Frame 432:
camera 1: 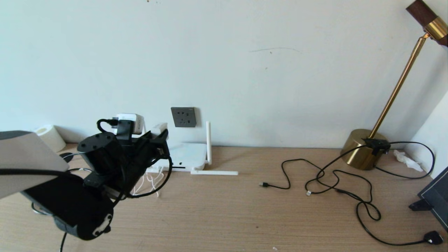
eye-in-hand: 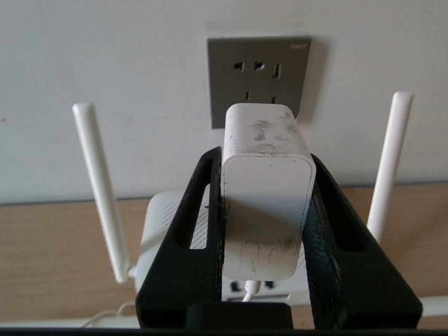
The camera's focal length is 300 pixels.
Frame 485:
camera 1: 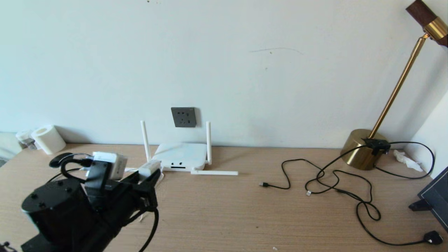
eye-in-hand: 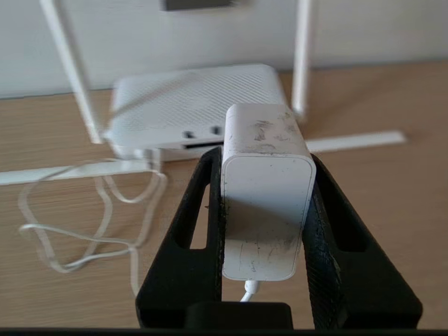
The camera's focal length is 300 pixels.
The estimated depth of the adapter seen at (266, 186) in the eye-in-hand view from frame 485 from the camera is 9 centimetres.
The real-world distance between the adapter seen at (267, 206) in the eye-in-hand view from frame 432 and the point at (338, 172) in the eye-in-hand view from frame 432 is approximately 30 centimetres.
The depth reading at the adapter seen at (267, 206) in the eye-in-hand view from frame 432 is 10 centimetres.
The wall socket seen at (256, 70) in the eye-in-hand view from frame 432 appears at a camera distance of 26 centimetres.
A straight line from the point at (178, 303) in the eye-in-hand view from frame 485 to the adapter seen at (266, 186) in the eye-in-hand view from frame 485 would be 5 centimetres long.
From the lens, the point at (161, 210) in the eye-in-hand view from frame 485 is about 32 centimetres away.
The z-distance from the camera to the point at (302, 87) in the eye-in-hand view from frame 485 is 32 centimetres.
